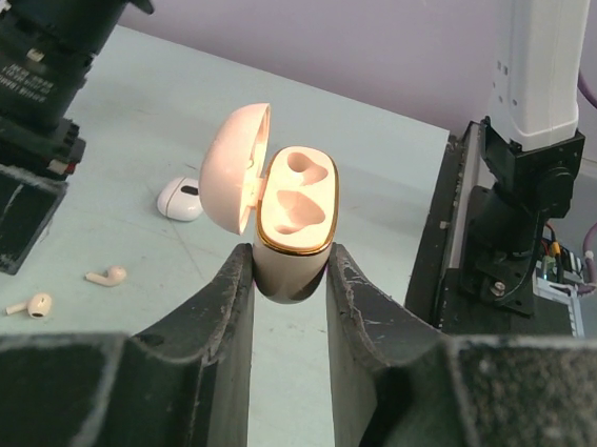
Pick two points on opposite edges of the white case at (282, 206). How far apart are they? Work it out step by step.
Physical size ≈ 4.8 cm
Endpoints: (224, 122), (324, 266)
Size in the image = √((324 − 224)² + (266 − 122)²) = 175 px
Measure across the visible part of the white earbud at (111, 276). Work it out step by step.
Physical size ≈ 2.7 cm
Endpoints: (93, 282), (125, 272)
Size in the image = √((125 − 93)² + (282 − 272)²) = 34 px
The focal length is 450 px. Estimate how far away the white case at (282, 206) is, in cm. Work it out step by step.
Distance = focal length × physical size ÷ size in the image = 450 × 4.8 ÷ 175 = 12.3 cm
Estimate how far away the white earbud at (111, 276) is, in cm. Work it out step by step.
Distance = focal length × physical size ÷ size in the image = 450 × 2.7 ÷ 34 = 35.7 cm
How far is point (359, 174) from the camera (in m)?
0.571
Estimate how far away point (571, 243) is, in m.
0.528
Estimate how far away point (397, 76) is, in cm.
75.5
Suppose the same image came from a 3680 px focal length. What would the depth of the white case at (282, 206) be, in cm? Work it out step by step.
Distance = focal length × physical size ÷ size in the image = 3680 × 4.8 ÷ 175 = 100.9 cm
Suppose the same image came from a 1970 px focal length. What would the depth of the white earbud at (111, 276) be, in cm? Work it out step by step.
Distance = focal length × physical size ÷ size in the image = 1970 × 2.7 ÷ 34 = 156.4 cm
